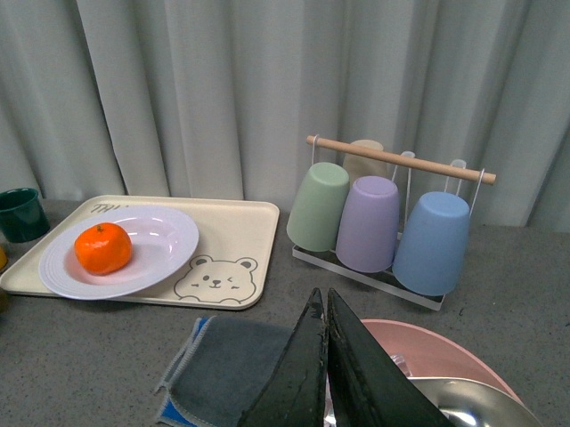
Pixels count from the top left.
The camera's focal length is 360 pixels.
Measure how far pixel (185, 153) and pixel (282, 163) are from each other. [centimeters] about 17.6 cm
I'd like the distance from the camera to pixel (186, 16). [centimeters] about 50.2 cm
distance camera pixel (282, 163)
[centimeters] about 63.3 cm
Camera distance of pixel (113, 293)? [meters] about 0.445 m
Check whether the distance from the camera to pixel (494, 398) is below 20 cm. no
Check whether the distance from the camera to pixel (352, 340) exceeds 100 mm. no
